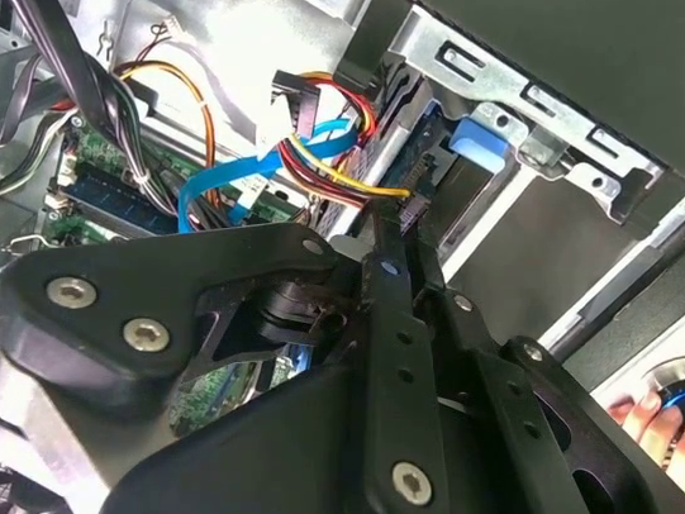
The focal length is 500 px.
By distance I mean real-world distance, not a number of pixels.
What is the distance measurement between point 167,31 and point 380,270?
0.235m

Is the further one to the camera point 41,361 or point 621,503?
point 621,503

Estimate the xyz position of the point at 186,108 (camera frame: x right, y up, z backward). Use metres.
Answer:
(-0.093, 0.089, -0.304)

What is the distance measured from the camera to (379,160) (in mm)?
162

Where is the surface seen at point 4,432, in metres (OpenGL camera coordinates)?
(-0.050, -0.026, -0.075)

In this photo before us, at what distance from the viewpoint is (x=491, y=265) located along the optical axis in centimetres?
27.5

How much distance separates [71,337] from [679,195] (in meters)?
0.150

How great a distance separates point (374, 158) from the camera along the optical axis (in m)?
0.171

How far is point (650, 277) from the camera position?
0.488 feet

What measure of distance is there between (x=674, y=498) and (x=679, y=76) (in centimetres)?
9.4

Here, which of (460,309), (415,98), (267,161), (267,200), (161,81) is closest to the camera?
(460,309)

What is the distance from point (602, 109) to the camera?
0.122m

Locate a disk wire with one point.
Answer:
(329, 166)

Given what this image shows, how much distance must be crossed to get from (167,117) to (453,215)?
0.213 m

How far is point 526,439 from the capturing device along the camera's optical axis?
79mm

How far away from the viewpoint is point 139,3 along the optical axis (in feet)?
0.914

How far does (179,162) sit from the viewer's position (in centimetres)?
32.0

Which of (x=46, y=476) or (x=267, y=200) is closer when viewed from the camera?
(x=46, y=476)
